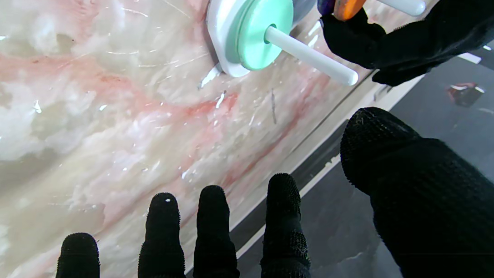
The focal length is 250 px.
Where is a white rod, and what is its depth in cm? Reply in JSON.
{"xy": [330, 67], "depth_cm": 16.8}
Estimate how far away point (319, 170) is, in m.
0.570
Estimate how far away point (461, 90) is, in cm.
53.9
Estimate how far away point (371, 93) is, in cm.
60.3
